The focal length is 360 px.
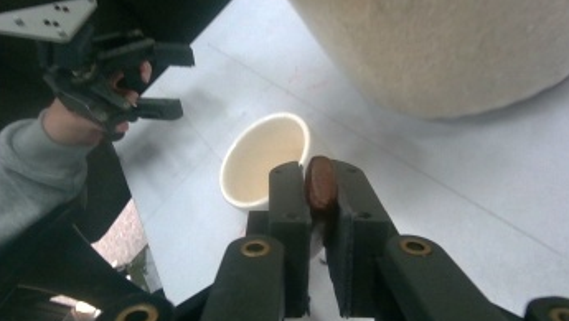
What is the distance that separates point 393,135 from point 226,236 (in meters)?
0.150

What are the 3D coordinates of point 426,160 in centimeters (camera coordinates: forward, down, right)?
(22.2, 0.0, 8.8)

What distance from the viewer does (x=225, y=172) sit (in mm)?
217

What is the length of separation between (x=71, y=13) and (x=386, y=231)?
1.150 ft

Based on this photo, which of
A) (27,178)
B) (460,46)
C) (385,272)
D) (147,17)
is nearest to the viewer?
(385,272)

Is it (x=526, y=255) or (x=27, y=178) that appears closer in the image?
(x=526, y=255)

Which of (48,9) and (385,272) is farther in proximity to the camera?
(48,9)

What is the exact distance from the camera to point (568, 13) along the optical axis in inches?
5.97

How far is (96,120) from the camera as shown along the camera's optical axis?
0.336 m

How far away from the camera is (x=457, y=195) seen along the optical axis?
0.653 ft

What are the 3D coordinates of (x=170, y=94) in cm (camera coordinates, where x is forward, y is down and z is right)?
(49.2, -9.0, -15.6)

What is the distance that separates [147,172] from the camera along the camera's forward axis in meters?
0.416

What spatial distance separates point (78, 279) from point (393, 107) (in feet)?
1.581

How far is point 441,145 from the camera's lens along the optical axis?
22.1 centimetres

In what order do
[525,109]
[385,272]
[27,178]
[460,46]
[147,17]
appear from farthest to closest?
[147,17]
[27,178]
[525,109]
[460,46]
[385,272]

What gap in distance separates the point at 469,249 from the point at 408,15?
11.8 cm

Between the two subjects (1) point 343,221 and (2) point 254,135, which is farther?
(2) point 254,135

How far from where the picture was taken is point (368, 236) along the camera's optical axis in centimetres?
7.9

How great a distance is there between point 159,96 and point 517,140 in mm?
445

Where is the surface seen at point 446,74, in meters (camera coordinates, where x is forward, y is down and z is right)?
(0.177, -0.042, 0.079)

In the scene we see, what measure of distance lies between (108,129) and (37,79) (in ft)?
3.226

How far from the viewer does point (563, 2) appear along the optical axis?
0.147m

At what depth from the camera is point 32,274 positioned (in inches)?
17.40
